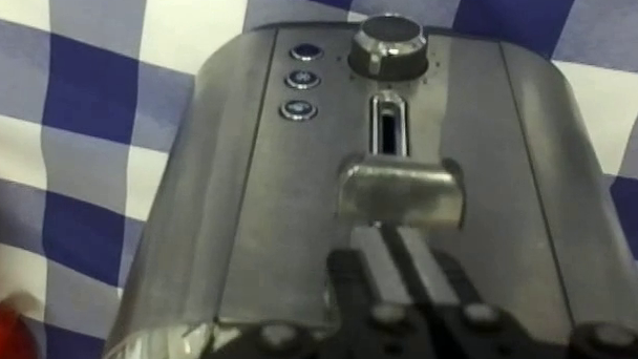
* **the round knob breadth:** 2.4 centimetres.
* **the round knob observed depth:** 24.9 centimetres.
